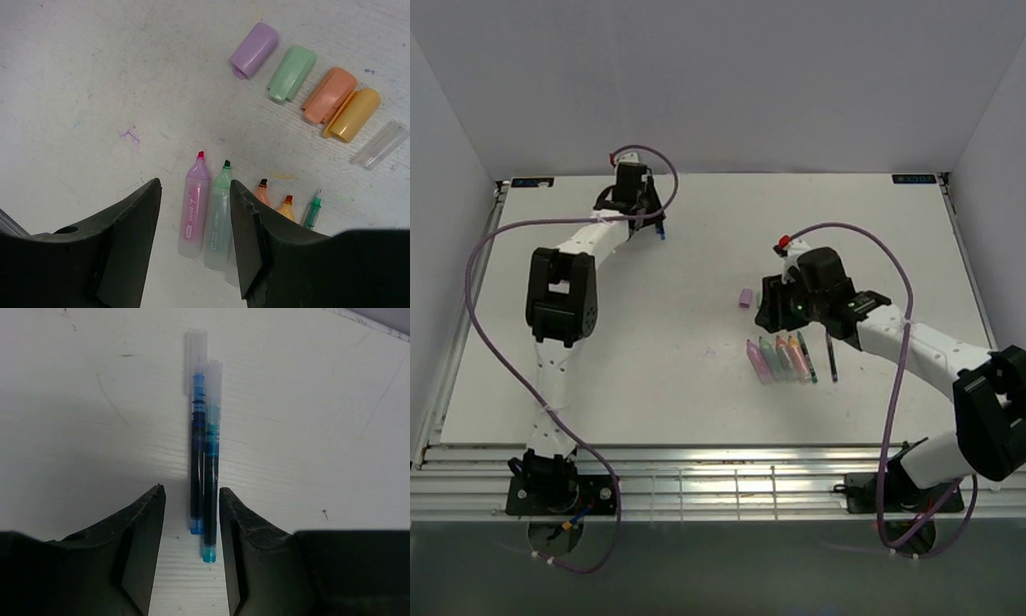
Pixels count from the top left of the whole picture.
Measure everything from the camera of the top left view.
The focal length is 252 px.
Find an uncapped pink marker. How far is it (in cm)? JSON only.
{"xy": [195, 208], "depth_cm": 23.2}
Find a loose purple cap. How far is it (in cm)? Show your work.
Position in the image: (253, 50)
Opposite edges: (243, 41), (266, 59)
Apparent size = sqrt((266 - 243)^2 + (59 - 41)^2) = 29 px
Actual size ≈ 2.5 cm
Distance from the camera = focal length * actual size / apparent size = 252 * 2.5 / 29 = 21.7 cm
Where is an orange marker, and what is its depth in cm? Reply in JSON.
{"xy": [262, 191], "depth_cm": 21.8}
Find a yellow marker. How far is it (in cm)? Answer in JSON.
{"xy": [286, 207], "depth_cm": 21.2}
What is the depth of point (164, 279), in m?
0.266
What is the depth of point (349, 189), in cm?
20.4
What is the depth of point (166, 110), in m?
0.250
